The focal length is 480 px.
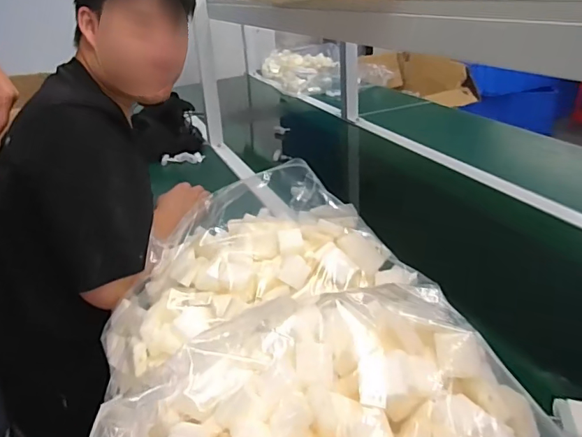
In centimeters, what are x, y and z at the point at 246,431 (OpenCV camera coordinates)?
(-4.4, 19.3, 46.9)

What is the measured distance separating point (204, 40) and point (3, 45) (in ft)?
3.605

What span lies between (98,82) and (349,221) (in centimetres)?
49.3

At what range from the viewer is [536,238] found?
4.747ft

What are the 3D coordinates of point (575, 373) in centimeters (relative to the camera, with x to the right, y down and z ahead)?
(68.6, 36.7, 132.5)

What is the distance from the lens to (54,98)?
744 millimetres

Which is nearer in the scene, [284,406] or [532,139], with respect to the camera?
[284,406]

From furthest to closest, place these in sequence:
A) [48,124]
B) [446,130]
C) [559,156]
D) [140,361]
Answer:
[446,130] → [559,156] → [48,124] → [140,361]

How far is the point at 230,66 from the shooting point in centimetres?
219.9

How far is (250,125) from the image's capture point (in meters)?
2.244

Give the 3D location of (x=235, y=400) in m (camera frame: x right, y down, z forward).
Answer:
(-0.058, 0.175, 0.495)

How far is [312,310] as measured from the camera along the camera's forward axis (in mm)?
528

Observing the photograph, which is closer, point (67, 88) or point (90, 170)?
point (90, 170)

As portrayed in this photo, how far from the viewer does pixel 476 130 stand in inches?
60.22

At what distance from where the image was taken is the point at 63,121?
2.207ft

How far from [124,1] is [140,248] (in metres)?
0.393

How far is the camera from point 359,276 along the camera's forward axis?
68.4 centimetres

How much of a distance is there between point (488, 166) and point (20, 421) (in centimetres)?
134.6

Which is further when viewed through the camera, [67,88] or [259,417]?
[67,88]

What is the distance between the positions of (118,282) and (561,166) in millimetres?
1132

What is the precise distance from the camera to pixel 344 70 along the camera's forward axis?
1.418 m

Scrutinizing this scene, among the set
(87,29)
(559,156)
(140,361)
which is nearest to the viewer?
(140,361)

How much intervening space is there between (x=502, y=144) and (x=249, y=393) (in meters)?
1.226
